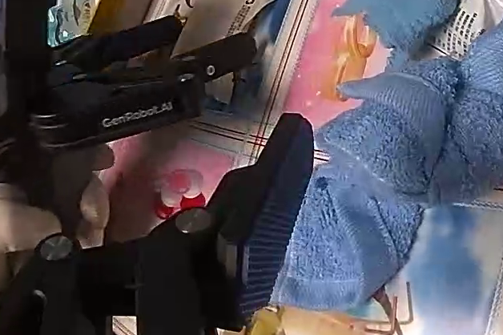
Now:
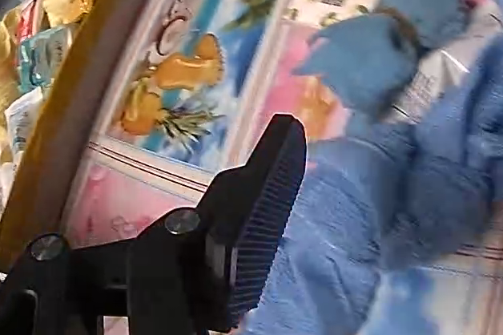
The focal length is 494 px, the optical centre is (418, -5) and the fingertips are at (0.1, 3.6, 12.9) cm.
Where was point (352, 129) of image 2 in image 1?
[395, 66]
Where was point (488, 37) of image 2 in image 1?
out of view
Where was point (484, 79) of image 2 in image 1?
out of view
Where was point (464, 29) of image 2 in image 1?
out of view
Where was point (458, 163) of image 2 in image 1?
[502, 96]
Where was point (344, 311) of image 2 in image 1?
[386, 251]
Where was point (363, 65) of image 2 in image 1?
[403, 4]
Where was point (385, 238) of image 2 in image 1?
[434, 169]
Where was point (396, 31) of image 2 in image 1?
out of view
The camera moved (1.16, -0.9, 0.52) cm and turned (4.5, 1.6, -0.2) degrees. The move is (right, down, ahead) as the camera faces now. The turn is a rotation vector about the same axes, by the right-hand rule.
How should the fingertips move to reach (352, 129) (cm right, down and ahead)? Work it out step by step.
Match in image 1: (395, 66)
Lens distortion: too large to triangulate
Depth by eye ~ 21.0 cm
Right of the camera ~ -2.9 cm
Down from the camera ~ 5.9 cm
From the fingertips = (right, down, depth) - fingertips = (-2.9, 5.9, 21.0) - (0.1, 3.6, 12.9) = (-3.0, 2.3, 8.1) cm
Would closing now pinch that exact spot? no
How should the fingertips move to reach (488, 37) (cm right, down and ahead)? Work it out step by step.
Match in image 1: out of view, so can't triangulate
Depth by eye ~ 20.7 cm
Right of the camera = (x - centre x) * depth / focal length = (488 - 418) * 20.7 / 494 = 2.9 cm
Down from the camera = (y - centre y) * depth / focal length = (37 - (-5)) * 20.7 / 494 = 1.8 cm
From the fingertips = (right, down, depth) - fingertips = (2.9, 1.8, 20.7) - (0.1, 3.6, 12.9) = (2.8, -1.8, 7.8) cm
Would closing now pinch that exact spot? no
